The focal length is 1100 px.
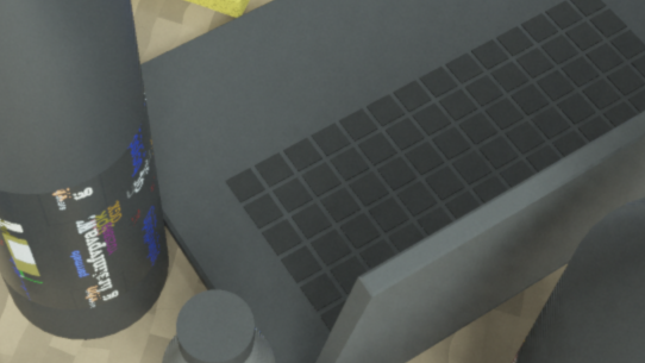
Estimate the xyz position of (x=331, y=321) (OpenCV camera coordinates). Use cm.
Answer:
(0.5, 7.3, 57.1)

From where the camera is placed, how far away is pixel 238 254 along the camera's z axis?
0.59 m

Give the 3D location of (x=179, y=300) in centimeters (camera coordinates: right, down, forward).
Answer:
(-7.7, 6.4, 58.6)

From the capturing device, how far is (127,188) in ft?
1.55

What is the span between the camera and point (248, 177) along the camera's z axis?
2.006ft

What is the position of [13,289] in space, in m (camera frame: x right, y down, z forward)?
(-0.154, 0.054, 0.543)

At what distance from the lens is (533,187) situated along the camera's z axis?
0.38 meters

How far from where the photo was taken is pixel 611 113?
2.121ft

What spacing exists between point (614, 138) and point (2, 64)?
0.21 meters

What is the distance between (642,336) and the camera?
1.032 ft

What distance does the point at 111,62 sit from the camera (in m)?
0.40

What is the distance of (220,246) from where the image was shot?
59.0 centimetres

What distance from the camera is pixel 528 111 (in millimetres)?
644
